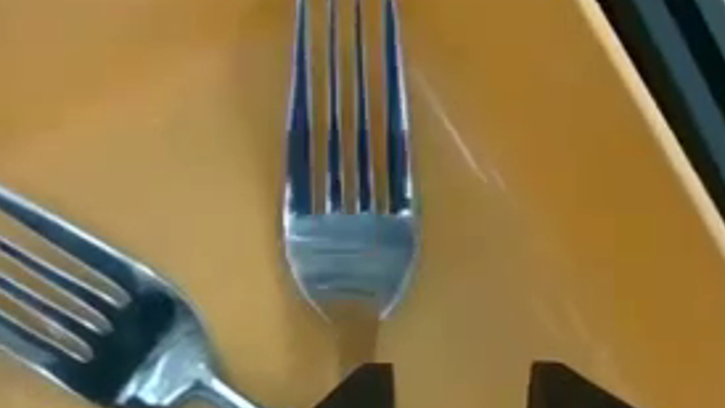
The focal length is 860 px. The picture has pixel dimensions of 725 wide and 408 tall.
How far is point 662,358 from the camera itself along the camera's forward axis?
0.508 feet

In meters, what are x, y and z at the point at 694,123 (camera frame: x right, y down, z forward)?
(0.071, -0.017, 0.181)

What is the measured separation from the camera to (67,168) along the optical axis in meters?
0.171

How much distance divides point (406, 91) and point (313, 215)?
0.030 meters

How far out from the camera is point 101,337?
0.521 ft

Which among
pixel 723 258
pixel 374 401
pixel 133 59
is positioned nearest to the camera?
pixel 374 401

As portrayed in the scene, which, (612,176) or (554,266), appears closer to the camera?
(612,176)

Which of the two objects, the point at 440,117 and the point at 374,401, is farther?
the point at 440,117

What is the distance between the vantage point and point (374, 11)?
0.553ft

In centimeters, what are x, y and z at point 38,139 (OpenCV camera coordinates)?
(-6.1, -1.2, 16.7)

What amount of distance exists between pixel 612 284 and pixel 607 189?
1.9 cm

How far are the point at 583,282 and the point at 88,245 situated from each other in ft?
0.312

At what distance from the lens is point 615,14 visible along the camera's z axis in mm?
187

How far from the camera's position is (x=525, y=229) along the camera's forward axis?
177 mm

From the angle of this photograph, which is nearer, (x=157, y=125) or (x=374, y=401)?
(x=374, y=401)

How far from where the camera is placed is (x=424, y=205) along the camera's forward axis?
7.00 inches

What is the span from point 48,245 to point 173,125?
34mm

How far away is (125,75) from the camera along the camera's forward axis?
0.166 m

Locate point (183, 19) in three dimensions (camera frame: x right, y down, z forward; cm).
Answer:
(-3.2, -3.3, 16.0)

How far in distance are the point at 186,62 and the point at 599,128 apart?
0.262ft

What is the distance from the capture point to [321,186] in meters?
0.165

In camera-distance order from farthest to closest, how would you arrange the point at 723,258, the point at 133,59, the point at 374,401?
1. the point at 133,59
2. the point at 723,258
3. the point at 374,401

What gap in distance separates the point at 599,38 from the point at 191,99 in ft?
0.266
